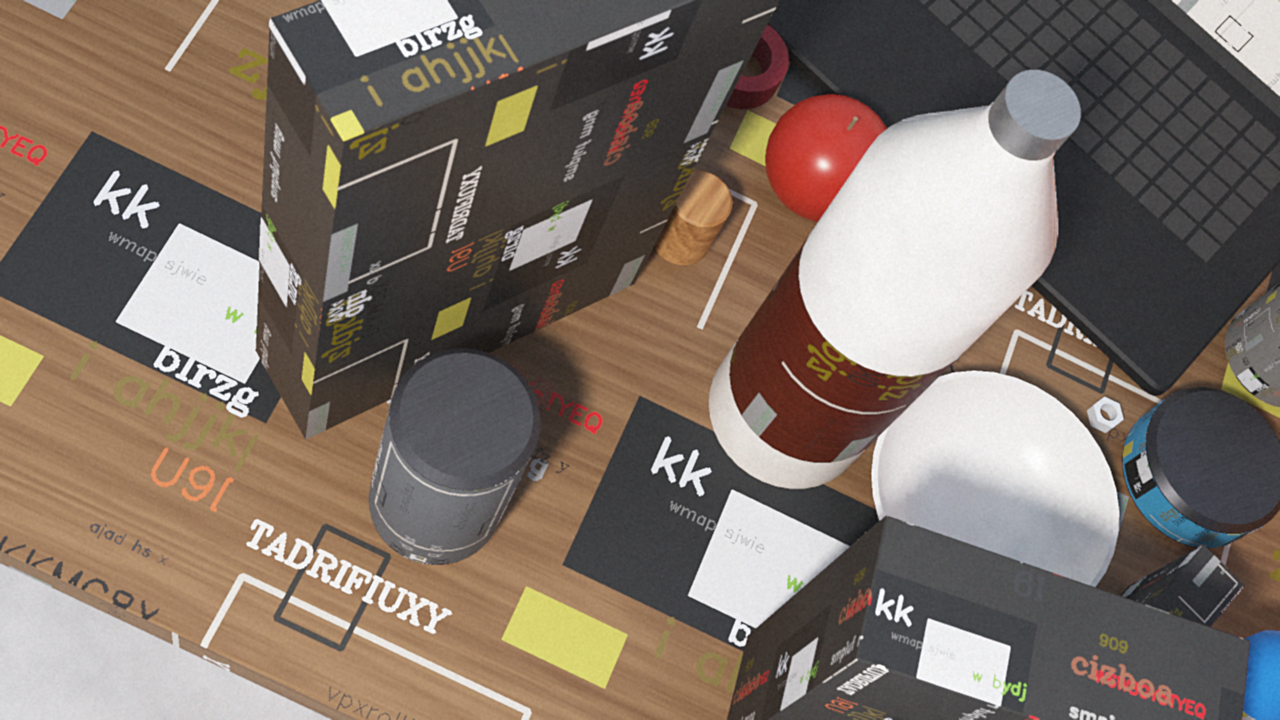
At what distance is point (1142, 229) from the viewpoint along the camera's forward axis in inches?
38.54

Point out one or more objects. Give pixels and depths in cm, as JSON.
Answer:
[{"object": "cylinder", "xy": [695, 219], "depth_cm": 87.0}, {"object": "nut", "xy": [1112, 413], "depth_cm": 93.3}]

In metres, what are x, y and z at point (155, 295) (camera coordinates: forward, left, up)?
(0.837, 0.244, 0.033)

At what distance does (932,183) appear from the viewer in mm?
647

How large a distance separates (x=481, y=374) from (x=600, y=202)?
99mm

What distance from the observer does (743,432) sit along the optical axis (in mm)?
846

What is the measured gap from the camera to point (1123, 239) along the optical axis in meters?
0.97

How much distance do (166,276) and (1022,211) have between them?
0.44m

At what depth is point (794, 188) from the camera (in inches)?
35.48

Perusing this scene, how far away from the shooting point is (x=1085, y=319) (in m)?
0.94

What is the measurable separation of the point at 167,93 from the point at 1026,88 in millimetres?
479

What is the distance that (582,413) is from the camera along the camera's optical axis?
86.4 cm

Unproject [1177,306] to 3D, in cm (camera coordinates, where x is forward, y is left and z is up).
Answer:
(96.2, -31.2, 3.1)

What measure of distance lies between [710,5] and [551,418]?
0.29 meters

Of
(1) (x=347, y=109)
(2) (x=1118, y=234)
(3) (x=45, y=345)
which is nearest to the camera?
(1) (x=347, y=109)

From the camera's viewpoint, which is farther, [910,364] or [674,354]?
[674,354]

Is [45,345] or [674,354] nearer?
[45,345]

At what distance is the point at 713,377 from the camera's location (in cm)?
89.0
